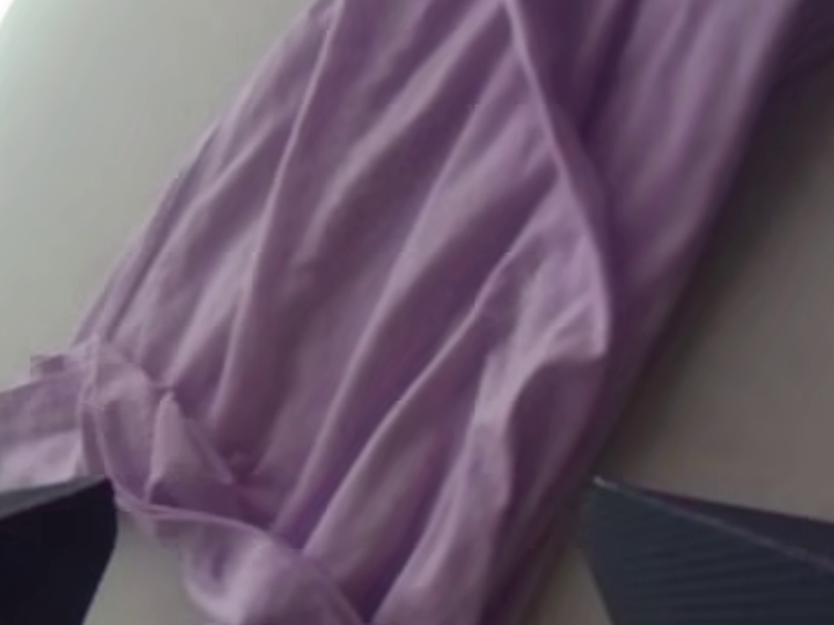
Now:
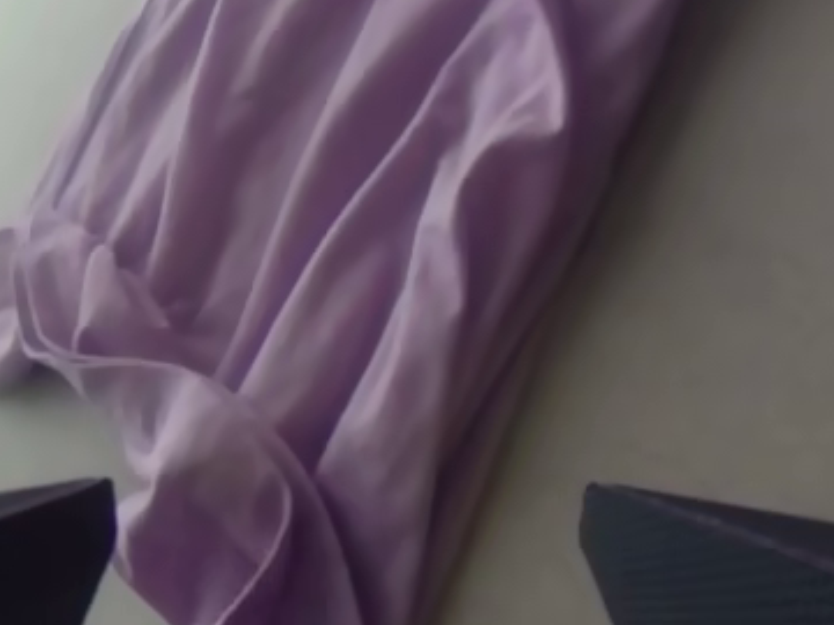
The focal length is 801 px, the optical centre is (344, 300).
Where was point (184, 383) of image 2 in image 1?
[256, 542]
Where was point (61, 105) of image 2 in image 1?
[111, 232]
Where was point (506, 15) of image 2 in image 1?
[554, 225]
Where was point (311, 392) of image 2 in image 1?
[369, 556]
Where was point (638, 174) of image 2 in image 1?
[660, 382]
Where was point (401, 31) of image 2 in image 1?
[458, 228]
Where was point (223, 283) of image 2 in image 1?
[282, 441]
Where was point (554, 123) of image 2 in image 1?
[597, 347]
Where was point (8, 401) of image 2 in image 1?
hidden
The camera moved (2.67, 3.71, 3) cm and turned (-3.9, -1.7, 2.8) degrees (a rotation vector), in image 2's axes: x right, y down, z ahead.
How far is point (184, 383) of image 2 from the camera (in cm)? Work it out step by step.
Match in image 1: (256, 542)
Lens distortion: too large to triangulate
Depth by eye ≈ 21.5 cm
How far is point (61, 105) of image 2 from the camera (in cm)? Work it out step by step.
Match in image 1: (111, 232)
Lens distortion: too large to triangulate
Depth by eye ≈ 34.7 cm
